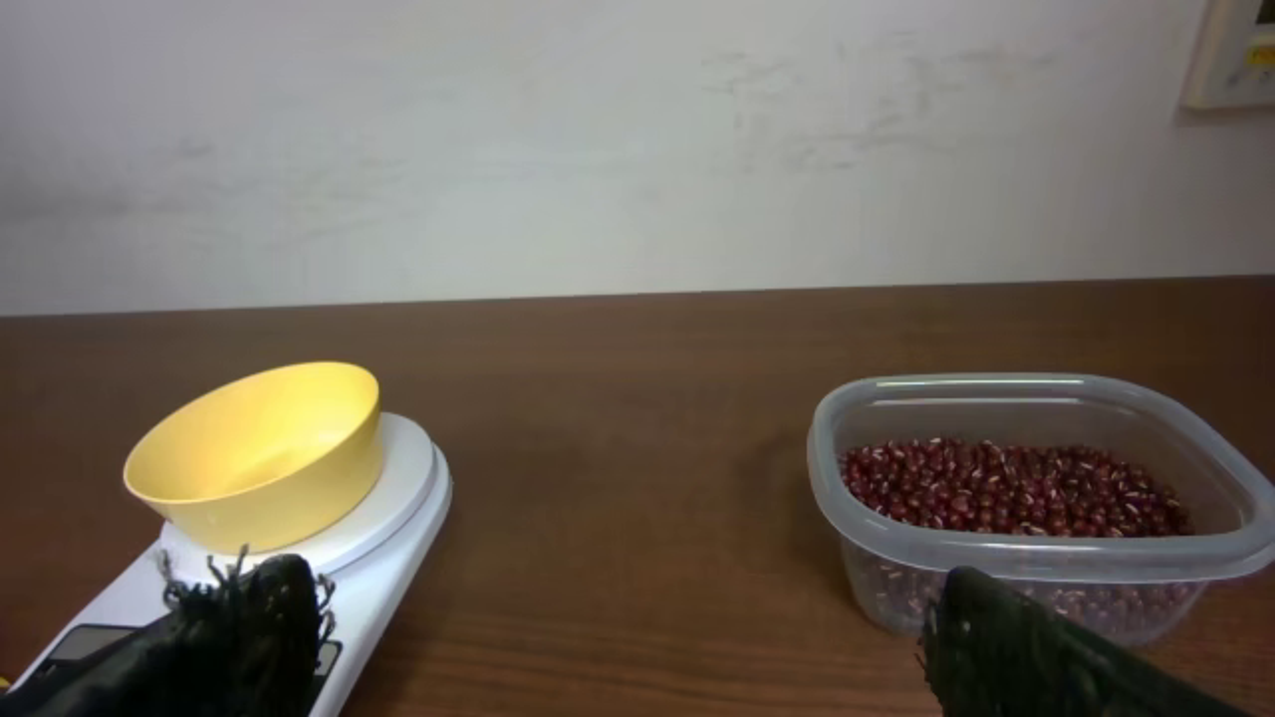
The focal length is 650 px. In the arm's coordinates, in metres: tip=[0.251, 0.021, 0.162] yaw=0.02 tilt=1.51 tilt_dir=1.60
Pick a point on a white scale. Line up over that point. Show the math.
White scale: at (369, 548)
Spot straight below the gripper: below the picture
Error right in the picture: about -0.147 m
Error up in the picture: about 0.167 m
Picture right, in the arm's axes = (cos(yaw), sin(yaw)) = (cos(0.02), sin(0.02)) = (1.000, 0.020)
Picture up, in the arm's axes = (-sin(yaw), cos(yaw)) = (-0.020, 1.000)
Move = error right * picture right + error up * picture up = -0.147 * (1.000, 0.020) + 0.167 * (-0.020, 1.000) = (-0.150, 0.164) m
Target = tip + move = (0.251, 0.021) + (-0.150, 0.164) = (0.101, 0.185) m
Length of the move = sqrt((-0.150)^2 + 0.164^2) = 0.222 m
Lined up already (within 0.02 m)? 0.222 >= 0.02, so no
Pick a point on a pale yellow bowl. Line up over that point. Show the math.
Pale yellow bowl: at (254, 467)
Spot straight below the gripper: below the picture
Error right in the picture: about -0.233 m
Error up in the picture: about 0.226 m
Picture right, in the arm's axes = (cos(yaw), sin(yaw)) = (cos(0.02), sin(0.02)) = (1.000, 0.020)
Picture up, in the arm's axes = (-sin(yaw), cos(yaw)) = (-0.020, 1.000)
Move = error right * picture right + error up * picture up = -0.233 * (1.000, 0.020) + 0.226 * (-0.020, 1.000) = (-0.238, 0.221) m
Target = tip + move = (0.251, 0.021) + (-0.238, 0.221) = (0.013, 0.242) m
Length of the move = sqrt((-0.238)^2 + 0.221^2) = 0.325 m
Lined up already (within 0.02 m)? 0.325 >= 0.02, so no
